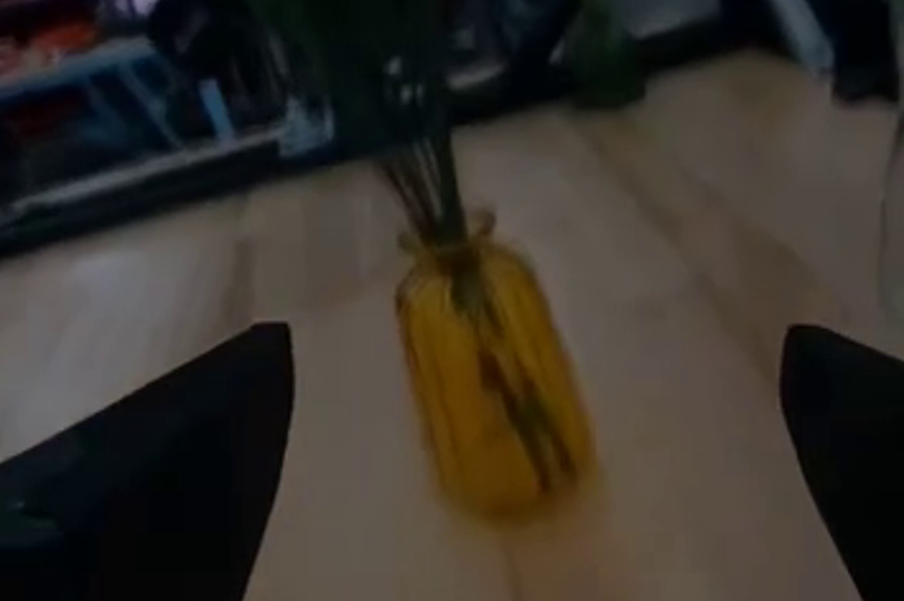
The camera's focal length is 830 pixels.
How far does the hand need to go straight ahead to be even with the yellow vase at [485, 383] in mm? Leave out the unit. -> 170
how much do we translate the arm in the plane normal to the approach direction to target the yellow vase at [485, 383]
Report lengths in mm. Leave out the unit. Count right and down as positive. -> [-8, +104]
